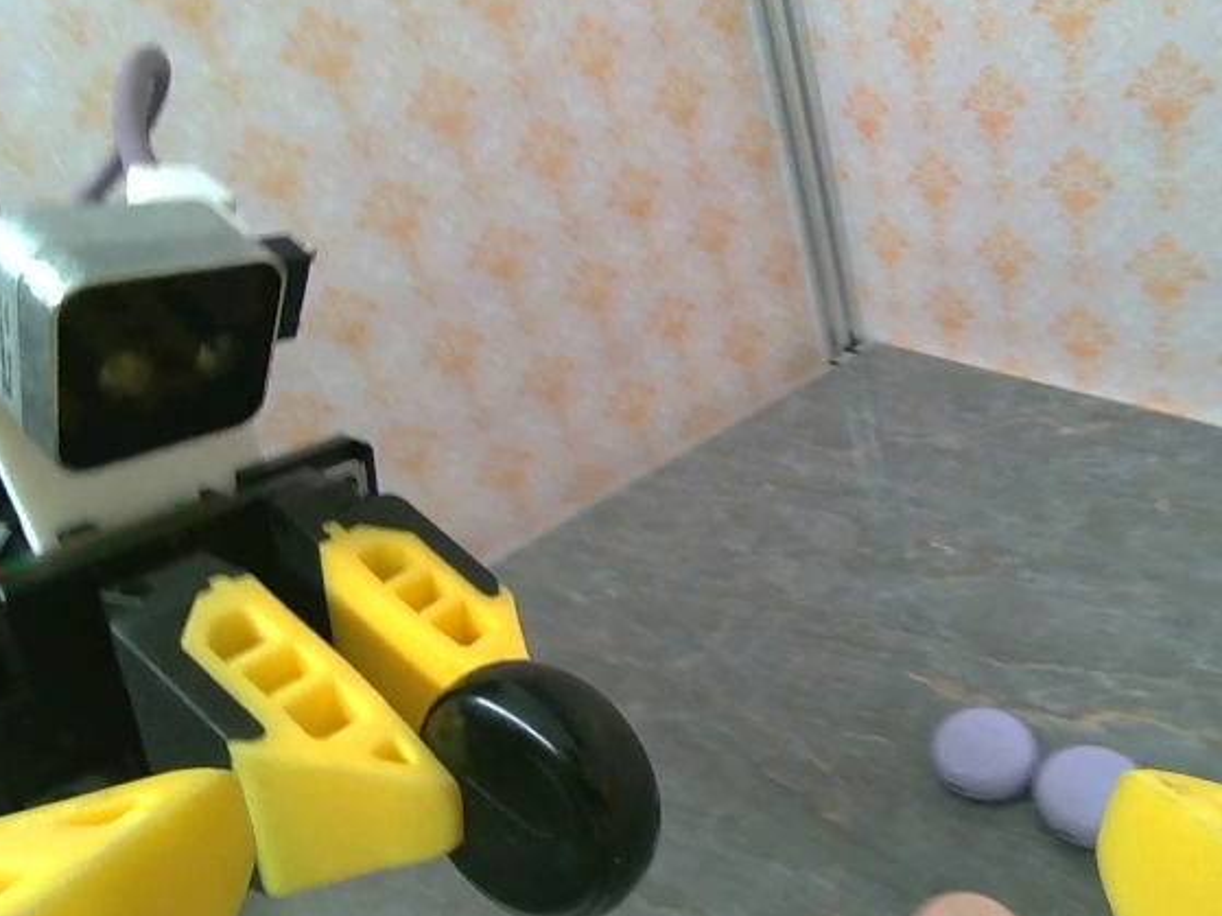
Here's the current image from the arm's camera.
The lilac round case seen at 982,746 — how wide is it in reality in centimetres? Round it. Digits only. 5
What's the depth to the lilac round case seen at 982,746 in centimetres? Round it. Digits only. 41
